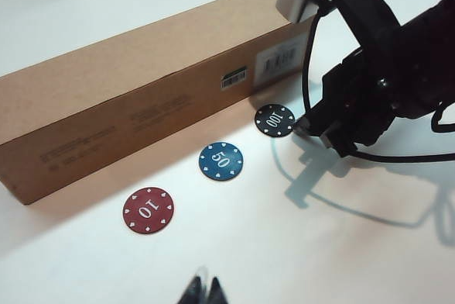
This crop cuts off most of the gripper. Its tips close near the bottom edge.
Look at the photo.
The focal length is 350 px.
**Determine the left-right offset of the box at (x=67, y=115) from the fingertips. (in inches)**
Looks like 4.3in to the left.

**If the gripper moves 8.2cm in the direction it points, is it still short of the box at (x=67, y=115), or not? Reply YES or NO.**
YES

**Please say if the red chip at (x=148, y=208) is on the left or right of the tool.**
Hmm, left.

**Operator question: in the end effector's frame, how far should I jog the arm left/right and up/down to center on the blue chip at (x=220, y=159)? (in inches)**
The gripper should go 0.3in to the left and 2.9in down.

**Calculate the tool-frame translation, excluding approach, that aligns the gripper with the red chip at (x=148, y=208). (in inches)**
The sideways and vertical offset from the gripper's axis to the red chip at (x=148, y=208) is 2.4in to the left and 3.6in down.

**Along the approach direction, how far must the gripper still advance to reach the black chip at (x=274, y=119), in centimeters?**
I'd say 24.2cm.

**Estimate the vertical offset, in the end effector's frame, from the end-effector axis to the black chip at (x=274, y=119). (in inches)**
The gripper should go 2.2in down.

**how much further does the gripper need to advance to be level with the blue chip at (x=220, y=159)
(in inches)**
7.8in in the pointing direction.

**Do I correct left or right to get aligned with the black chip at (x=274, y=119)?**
Right, as far as I can tell.

